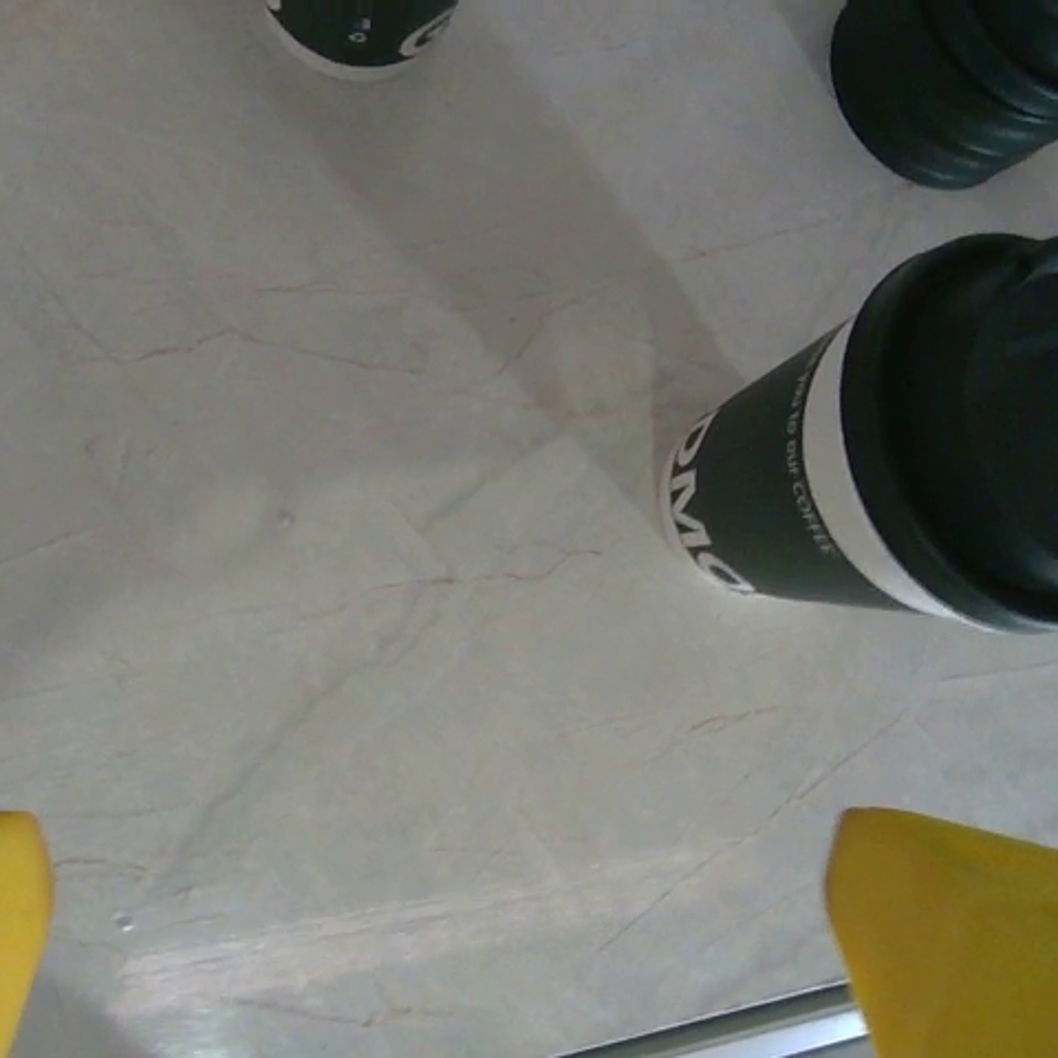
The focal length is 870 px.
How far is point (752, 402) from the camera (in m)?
0.23
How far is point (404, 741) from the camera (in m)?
0.27
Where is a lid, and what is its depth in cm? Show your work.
Location: (1021, 408)
Edge pixels: (1017, 241), (1017, 596)
Size in pixels = 596 - 241 = 355 px
Real size ~ 7.3 cm
Depth = focal length * real size / size in pixels = 870 * 7.3 / 355 = 17.9 cm
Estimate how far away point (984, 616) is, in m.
0.18
